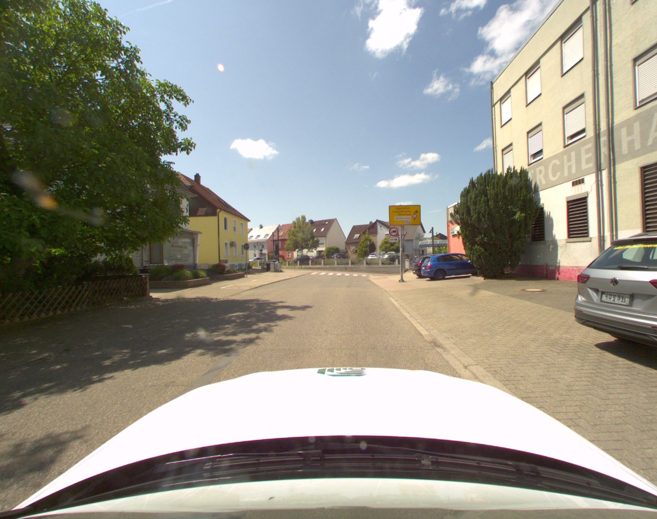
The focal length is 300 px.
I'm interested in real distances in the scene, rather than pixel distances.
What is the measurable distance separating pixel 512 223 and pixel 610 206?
3.67 meters

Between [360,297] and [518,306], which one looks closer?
[518,306]

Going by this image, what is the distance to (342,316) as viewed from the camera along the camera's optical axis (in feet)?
24.8

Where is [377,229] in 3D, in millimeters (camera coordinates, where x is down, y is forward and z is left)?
(-6608, 67182, -11370)

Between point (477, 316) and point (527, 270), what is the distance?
10210 millimetres

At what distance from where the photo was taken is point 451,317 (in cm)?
691

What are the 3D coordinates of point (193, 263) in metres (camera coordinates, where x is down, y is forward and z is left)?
(0.35, 26.39, 11.74)

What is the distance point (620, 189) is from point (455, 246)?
49.6 feet

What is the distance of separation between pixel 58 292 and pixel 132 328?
11.9 ft

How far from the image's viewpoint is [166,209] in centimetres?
1073

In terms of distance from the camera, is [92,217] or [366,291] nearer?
[92,217]

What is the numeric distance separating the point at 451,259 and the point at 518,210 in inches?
170

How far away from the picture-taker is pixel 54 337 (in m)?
6.78

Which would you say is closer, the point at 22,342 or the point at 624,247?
the point at 624,247

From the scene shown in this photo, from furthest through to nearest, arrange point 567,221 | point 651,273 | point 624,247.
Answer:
point 567,221, point 624,247, point 651,273

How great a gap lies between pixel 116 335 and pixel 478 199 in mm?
14234

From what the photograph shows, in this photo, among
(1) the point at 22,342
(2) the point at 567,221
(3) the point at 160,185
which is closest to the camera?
(1) the point at 22,342

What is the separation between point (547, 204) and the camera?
13089 millimetres

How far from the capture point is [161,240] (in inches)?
460

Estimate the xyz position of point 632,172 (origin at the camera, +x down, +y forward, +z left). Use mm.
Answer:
(-2718, 9121, -9700)

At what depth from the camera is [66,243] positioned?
25.6 ft

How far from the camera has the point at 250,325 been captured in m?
6.80

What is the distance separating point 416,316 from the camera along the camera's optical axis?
7232mm
